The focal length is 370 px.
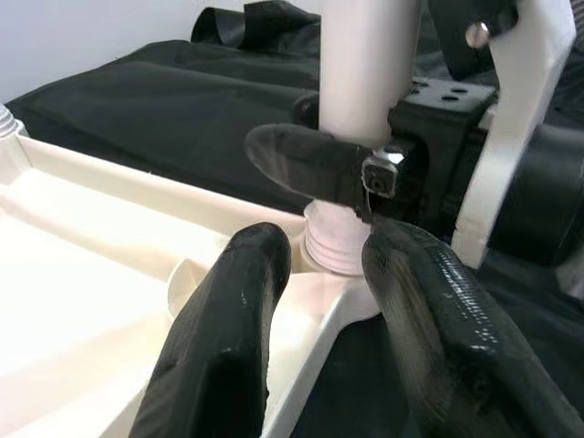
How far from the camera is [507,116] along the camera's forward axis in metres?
0.102

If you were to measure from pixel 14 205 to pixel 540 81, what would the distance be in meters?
0.304

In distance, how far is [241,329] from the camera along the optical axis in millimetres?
60

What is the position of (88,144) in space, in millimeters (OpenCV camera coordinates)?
(-198, -72, 354)

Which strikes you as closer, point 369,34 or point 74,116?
point 369,34

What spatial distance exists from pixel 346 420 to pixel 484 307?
0.128 meters

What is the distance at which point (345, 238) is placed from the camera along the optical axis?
16.9cm

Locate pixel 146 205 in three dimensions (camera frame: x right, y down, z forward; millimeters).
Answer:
(-101, -9, 250)

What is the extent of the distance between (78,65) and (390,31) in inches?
19.39

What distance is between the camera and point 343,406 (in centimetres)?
16.8

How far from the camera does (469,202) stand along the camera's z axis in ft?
0.370

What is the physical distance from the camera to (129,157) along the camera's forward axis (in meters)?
0.332

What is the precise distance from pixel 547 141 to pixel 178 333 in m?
0.111

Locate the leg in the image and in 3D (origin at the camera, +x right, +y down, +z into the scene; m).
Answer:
(365, 65), at (0.024, -0.053, 0.127)

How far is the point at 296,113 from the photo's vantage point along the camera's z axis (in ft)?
0.586

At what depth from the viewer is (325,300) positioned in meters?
0.181

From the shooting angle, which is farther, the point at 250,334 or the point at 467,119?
the point at 467,119

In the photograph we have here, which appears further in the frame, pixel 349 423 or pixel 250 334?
pixel 349 423
